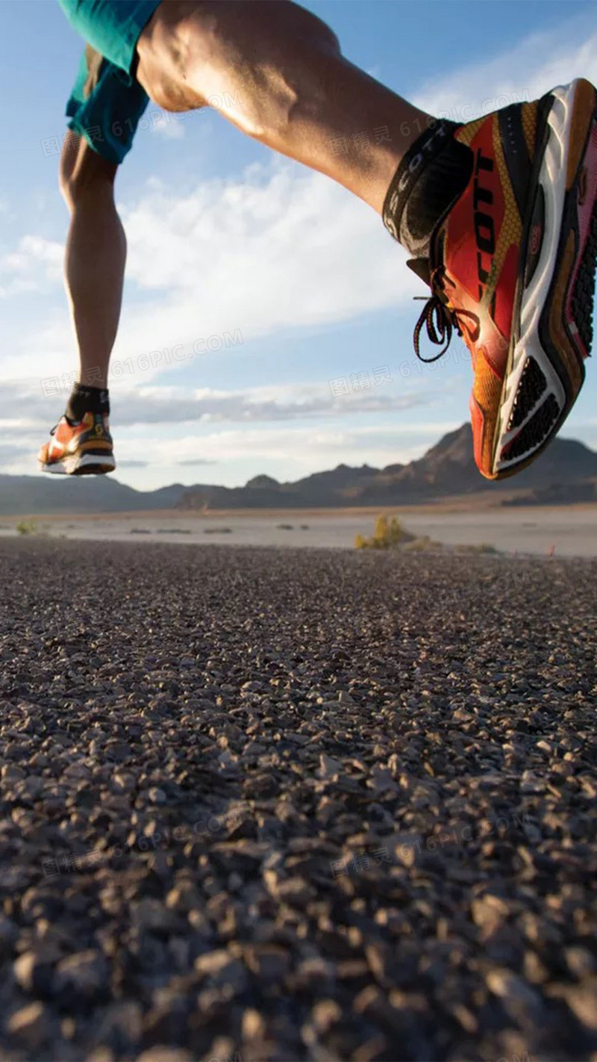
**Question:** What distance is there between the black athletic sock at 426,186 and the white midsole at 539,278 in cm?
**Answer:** Best guess: 10.0 centimeters.

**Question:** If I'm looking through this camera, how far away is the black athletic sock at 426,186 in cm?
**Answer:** Somewhere near 68.7 centimeters.

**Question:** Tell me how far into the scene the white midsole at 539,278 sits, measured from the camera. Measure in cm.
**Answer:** Close to 69.1 centimeters.

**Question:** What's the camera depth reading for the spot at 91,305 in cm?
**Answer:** 101.1 centimeters or so.

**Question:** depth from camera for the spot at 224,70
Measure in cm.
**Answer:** Estimated at 68.1 centimeters.

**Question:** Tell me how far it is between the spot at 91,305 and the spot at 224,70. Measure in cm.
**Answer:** About 37.7 centimeters apart.

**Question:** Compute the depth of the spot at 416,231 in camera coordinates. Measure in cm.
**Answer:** Estimated at 70.9 centimeters.

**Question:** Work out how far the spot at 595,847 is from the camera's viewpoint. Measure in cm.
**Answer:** The camera is 47.6 centimeters from the spot at 595,847.

